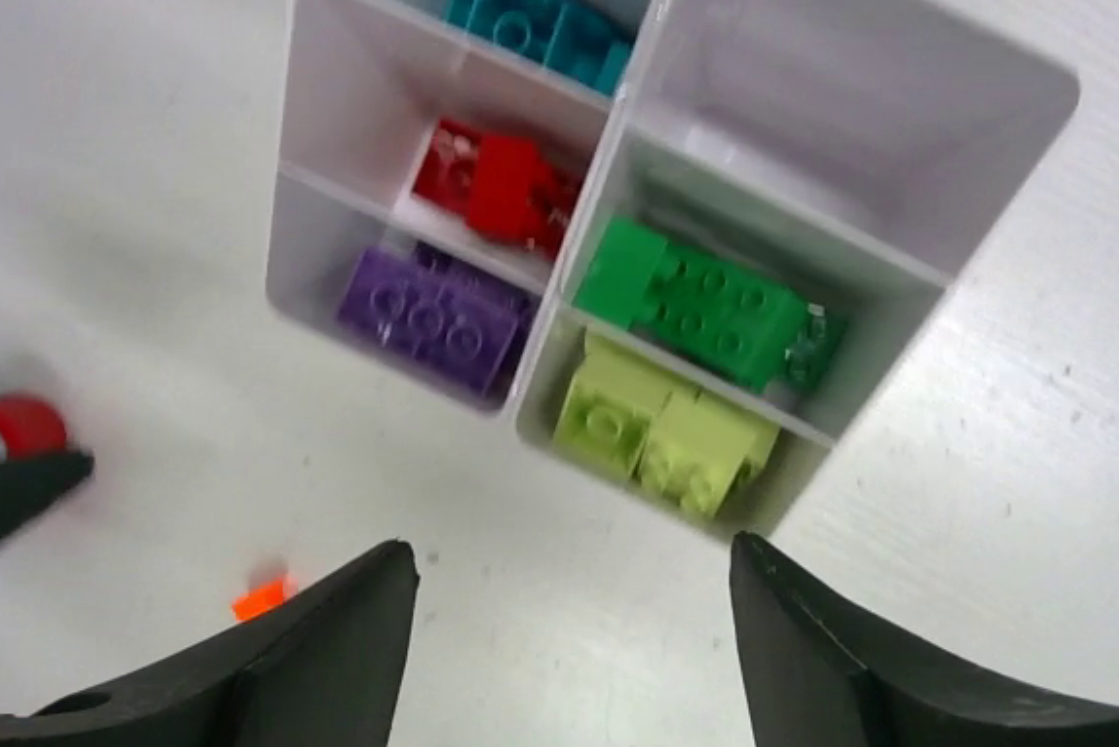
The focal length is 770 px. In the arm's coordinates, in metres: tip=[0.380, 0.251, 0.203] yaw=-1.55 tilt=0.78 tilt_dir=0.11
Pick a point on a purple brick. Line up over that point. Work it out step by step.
Purple brick: at (427, 316)
Spot straight below the gripper: (617, 479)
Offset right in the picture: about -0.070 m
Offset up in the picture: about 0.057 m
Picture right, in the arm's axes = (cos(yaw), sin(yaw)) = (cos(-1.55), sin(-1.55)) = (0.021, -1.000)
Picture up, in the arm's axes = (-sin(yaw), cos(yaw)) = (1.000, 0.021)
Move = offset right * picture right + offset up * picture up = -0.070 * (0.021, -1.000) + 0.057 * (1.000, 0.021) = (0.056, 0.071) m
Goal = tip + move = (0.380, 0.251) + (0.056, 0.071) = (0.436, 0.322) m
Length of the move = sqrt(0.056^2 + 0.071^2) = 0.090 m
Lined up to begin with (within 0.02 m)? 0.090 >= 0.02, so no
